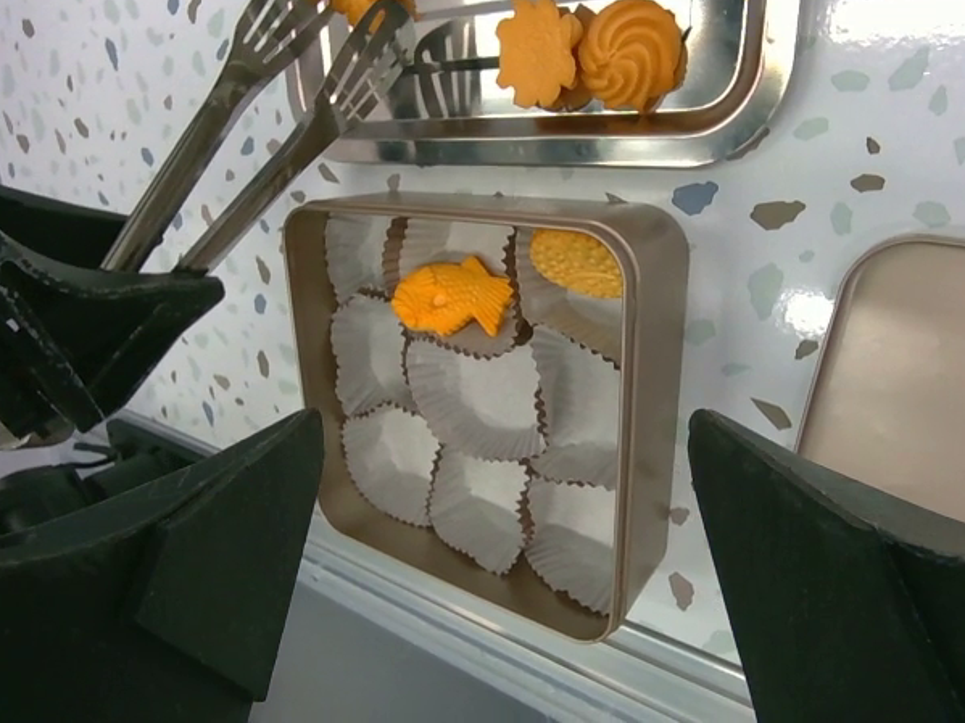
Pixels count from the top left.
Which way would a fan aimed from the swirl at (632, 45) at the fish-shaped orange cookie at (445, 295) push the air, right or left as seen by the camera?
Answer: left
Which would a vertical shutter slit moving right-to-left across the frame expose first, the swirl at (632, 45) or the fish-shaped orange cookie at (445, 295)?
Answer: the swirl
